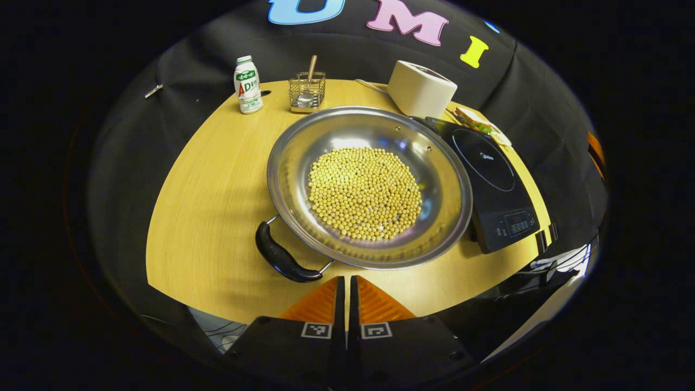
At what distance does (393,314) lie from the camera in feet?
0.25

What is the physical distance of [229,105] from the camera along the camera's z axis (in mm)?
365

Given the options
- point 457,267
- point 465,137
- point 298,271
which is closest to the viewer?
point 298,271

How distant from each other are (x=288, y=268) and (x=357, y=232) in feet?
0.35

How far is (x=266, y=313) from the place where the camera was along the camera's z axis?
5.77 inches

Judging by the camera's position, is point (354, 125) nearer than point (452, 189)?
No

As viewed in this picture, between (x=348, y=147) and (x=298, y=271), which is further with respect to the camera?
(x=348, y=147)

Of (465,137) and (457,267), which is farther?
(465,137)

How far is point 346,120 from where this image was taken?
258mm

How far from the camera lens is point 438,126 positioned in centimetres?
31.4

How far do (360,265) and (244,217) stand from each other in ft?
0.57

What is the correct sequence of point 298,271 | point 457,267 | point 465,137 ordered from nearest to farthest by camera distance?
point 298,271, point 457,267, point 465,137

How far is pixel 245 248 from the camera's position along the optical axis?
18.7cm

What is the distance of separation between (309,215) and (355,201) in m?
0.07

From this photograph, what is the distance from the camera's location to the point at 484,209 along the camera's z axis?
0.716 ft

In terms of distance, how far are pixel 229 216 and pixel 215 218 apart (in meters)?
0.03

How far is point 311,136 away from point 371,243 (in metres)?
0.19

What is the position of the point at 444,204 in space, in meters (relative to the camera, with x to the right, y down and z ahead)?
(0.139, 0.009, 0.218)

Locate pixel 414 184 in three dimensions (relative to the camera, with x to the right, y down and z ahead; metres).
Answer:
(0.108, -0.026, 0.262)

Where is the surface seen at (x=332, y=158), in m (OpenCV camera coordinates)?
(-0.022, -0.071, 0.267)

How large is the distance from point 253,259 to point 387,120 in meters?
0.31

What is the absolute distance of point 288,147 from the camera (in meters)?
0.21

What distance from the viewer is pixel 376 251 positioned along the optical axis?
0.19 m
